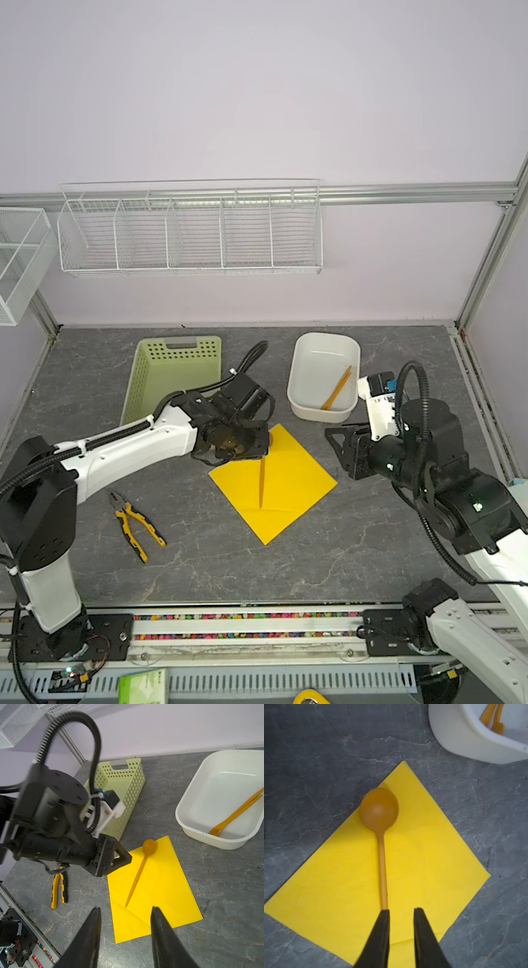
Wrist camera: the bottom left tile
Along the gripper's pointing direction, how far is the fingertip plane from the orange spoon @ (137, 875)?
0.240 meters.

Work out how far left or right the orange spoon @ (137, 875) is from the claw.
Right 0.038 meters.

